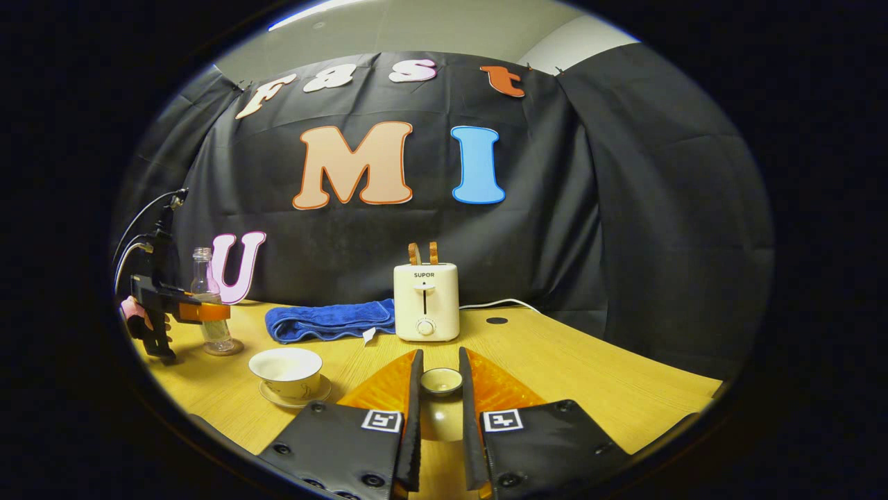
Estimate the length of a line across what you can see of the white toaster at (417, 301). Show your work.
True span ≈ 12.8 cm
Opposite edges: (394, 301), (458, 301)
Span in the image = 458 − 394 = 64 px
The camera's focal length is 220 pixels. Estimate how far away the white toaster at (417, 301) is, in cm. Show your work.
Depth = focal length × true span ÷ span in the image = 220 × 12.8 ÷ 64 = 44.0 cm
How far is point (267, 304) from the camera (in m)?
0.629
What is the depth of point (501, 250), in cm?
67.2
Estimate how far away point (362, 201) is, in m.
0.636
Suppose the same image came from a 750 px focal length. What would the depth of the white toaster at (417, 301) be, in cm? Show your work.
Depth = focal length × true span ÷ span in the image = 750 × 12.8 ÷ 64 = 150.0 cm
